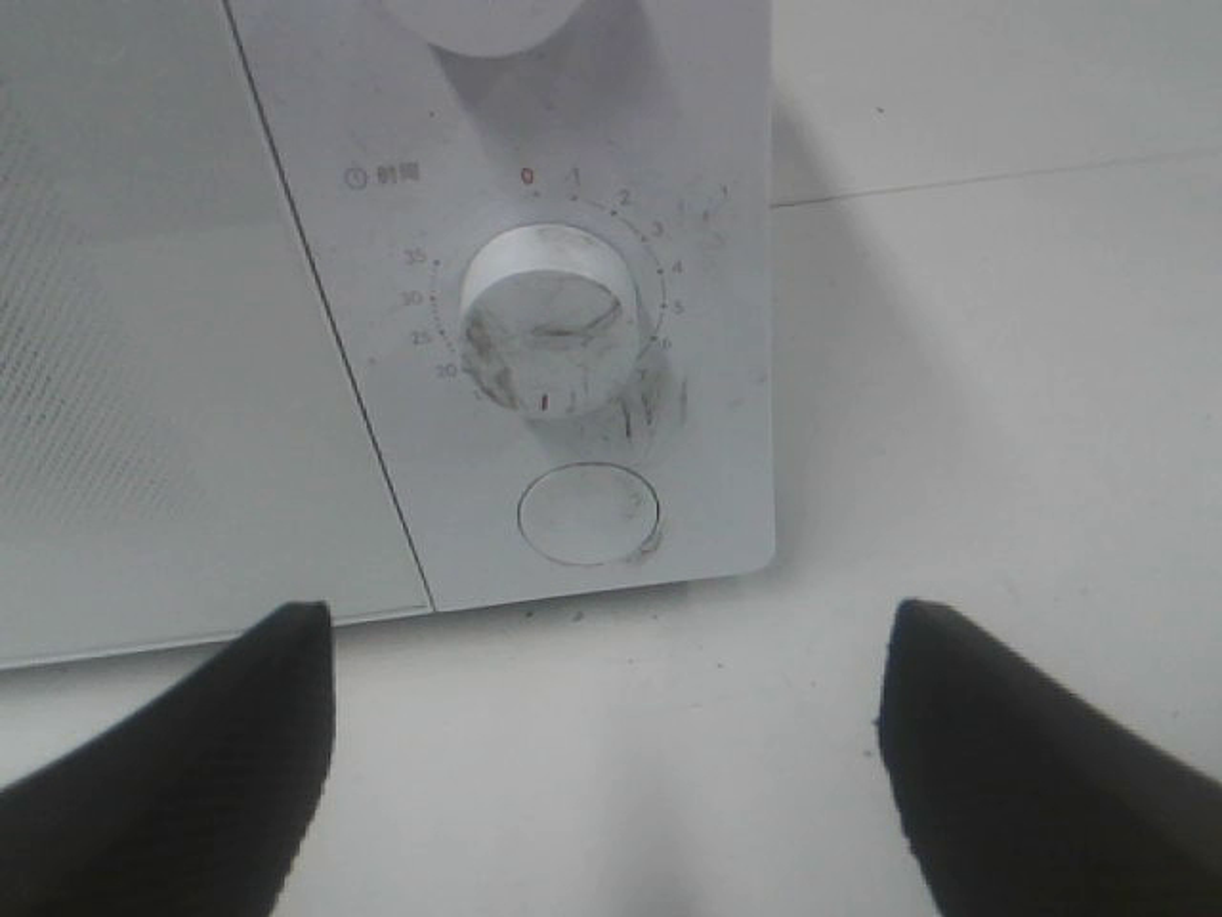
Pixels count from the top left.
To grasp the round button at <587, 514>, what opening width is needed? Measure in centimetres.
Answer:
3.5 cm
